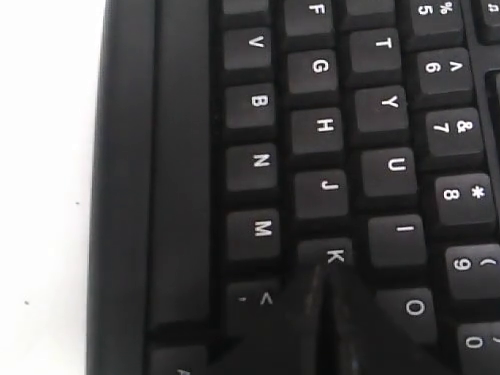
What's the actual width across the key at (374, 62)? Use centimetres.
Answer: 1.6
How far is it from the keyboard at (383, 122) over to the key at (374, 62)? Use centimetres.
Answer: 1.9
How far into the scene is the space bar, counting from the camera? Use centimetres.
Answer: 13.7
